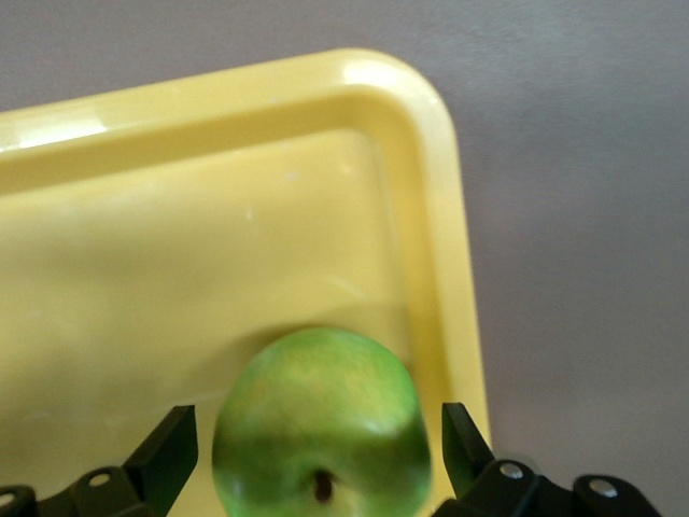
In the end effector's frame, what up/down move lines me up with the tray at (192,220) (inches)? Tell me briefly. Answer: Go 2.9 in up.
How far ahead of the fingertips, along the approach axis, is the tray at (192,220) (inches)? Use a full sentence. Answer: Ignoring sideways offset, the tray at (192,220) is ahead of the fingertips along the gripper's axis by 0.8 in.
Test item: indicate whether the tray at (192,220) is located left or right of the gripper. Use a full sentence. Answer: To bring the tool in line with the tray at (192,220), nudge it left.
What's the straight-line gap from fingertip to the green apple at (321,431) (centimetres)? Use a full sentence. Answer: The distance from the fingertips to the green apple at (321,431) is 3.6 cm.
